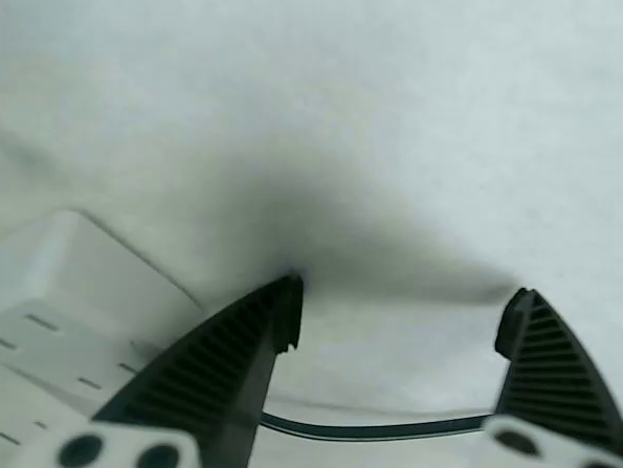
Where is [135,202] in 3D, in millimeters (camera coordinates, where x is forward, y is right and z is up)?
(113, -42, 7)

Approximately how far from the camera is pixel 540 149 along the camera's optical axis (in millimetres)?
101

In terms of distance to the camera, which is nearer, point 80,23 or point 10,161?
point 80,23

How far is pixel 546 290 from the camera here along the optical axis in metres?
0.138

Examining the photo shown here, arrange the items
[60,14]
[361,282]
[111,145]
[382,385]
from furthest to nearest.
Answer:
[382,385] → [361,282] → [111,145] → [60,14]

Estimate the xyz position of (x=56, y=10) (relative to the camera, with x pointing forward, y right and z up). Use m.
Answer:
(0.079, -0.043, 0.038)

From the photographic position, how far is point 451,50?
84 mm

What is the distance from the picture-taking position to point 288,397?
0.629ft

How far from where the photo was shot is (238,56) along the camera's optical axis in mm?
85

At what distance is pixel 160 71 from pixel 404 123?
1.90 inches

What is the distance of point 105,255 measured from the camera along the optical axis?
0.116 m

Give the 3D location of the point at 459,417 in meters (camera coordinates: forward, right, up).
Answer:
(0.204, 0.062, -0.077)

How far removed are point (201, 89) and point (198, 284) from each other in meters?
0.064

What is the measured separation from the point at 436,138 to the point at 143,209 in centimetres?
7.0

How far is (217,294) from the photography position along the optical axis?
141 millimetres

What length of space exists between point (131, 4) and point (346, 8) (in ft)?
0.118

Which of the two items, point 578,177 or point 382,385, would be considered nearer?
point 578,177

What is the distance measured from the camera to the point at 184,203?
0.371ft

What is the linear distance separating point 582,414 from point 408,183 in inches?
2.13

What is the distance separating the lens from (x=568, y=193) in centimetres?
11.0

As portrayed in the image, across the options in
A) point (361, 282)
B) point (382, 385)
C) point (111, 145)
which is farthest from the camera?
point (382, 385)

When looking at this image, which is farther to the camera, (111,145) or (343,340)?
(343,340)

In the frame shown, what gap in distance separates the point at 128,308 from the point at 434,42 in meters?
0.092
